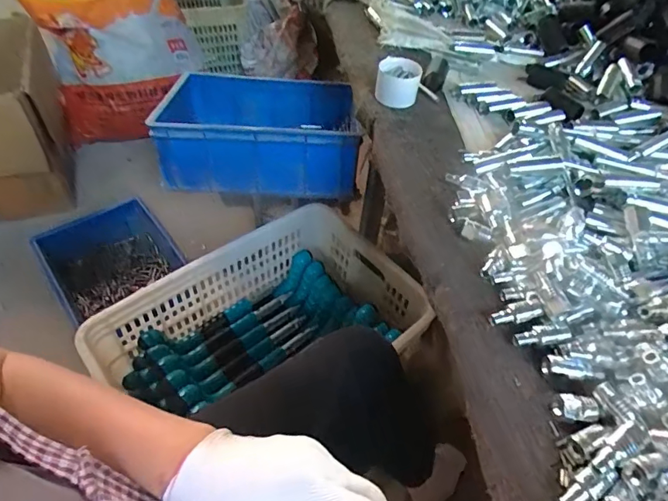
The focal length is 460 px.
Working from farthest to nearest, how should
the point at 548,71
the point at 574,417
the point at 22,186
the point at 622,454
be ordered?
the point at 22,186 → the point at 548,71 → the point at 574,417 → the point at 622,454

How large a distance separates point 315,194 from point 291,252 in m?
0.156

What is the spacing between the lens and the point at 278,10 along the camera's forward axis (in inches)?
64.88

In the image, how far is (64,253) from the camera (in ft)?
3.728

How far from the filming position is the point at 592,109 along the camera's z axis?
731mm

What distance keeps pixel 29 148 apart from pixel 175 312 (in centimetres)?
58.8

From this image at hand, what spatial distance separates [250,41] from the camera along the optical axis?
63.59 inches

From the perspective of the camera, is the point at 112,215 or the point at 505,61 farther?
the point at 112,215

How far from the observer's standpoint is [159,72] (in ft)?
4.863

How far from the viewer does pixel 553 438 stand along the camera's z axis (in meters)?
0.385

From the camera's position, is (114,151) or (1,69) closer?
(1,69)

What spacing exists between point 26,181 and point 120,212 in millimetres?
241

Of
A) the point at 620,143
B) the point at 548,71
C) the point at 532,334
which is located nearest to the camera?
the point at 532,334

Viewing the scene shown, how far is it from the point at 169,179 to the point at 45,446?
2.357 feet

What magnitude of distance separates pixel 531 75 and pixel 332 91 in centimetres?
41.2

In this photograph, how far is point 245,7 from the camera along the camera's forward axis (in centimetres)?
157.8

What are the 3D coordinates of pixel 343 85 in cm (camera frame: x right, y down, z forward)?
(2.1, -36.5, 101.2)

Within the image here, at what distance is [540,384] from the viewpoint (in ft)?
1.357

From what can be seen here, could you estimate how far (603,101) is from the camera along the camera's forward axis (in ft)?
2.444

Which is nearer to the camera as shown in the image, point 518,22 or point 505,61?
point 505,61

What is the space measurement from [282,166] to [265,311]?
1.035 feet

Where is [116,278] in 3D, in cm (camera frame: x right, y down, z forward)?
(-54.4, 7.0, 114.5)

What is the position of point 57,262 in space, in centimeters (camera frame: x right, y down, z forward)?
(-68.1, 3.0, 112.5)
